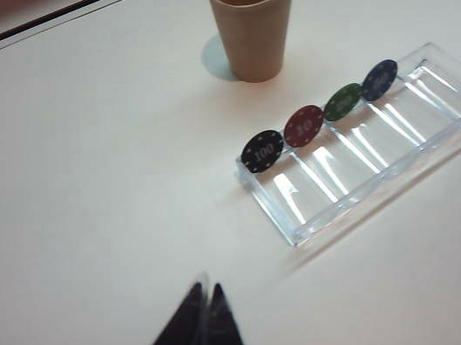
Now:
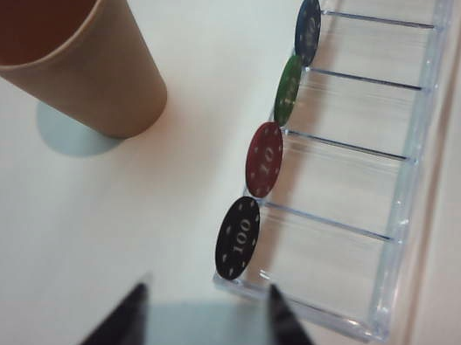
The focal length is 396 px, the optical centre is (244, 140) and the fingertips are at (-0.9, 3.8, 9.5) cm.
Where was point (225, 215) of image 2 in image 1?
[262, 131]
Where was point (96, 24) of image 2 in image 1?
[269, 5]
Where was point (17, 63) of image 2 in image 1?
[222, 1]
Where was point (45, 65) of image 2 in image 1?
[233, 10]
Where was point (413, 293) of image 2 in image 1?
[331, 241]
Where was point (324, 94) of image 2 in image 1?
[364, 121]
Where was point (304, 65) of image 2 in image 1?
[364, 97]
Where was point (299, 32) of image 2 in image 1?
[371, 75]
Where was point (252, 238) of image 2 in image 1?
[269, 160]
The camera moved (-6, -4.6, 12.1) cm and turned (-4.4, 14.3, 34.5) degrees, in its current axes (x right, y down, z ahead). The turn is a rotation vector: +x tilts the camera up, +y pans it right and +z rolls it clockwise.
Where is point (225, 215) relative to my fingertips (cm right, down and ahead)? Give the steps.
Same point in image 1: (262, 131)
Lens distortion: small
Corrected for the turn = (262, 131) rotated by (4.4, -14.3, -34.5) degrees = (150, 122)
Parallax in y = 122 − 215 = -93 px
Pixels from centre = 122 − 140 = -18 px
Depth = (focal length × move down − pixels from centre × move ahead) / parallax = (396 × (-4.6) − (-18) × 12.1) / (-93) = (-1821.6 − (-217.8)) / (-93) = -1603.8 / (-93) = 17.2 cm
Right of the camera = (x − centre x) × depth / focal length = (225 − 244) × 17.2 / 396 = -0.8 cm
Down from the camera = (y − centre y) × depth / focal length = (215 − 140) × 17.2 / 396 = 3.3 cm
From the fingertips = (right, down, depth) − fingertips = (-0.8, 3.3, 17.2) − (-0.9, 3.8, 9.5) = (0.1, -0.5, 7.7) cm
Between the fingers? no
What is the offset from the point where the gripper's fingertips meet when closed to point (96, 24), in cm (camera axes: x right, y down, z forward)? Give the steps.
Same point in image 1: (269, 5)
Lens distortion: small, but there's too little parallax to triangulate reliably
Depth by eye ≈ 16.1 cm
Right of the camera = (x − centre x) × depth / focal length = (96 − 244) × 16.1 / 396 = -6.0 cm
Down from the camera = (y − centre y) × depth / focal length = (24 − 140) × 16.1 / 396 = -4.7 cm
From the fingertips = (right, down, depth) − fingertips = (-6.0, -4.7, 16.1) − (-0.9, 3.8, 9.5) = (-5.1, -8.5, 6.6) cm
Between the fingers? no
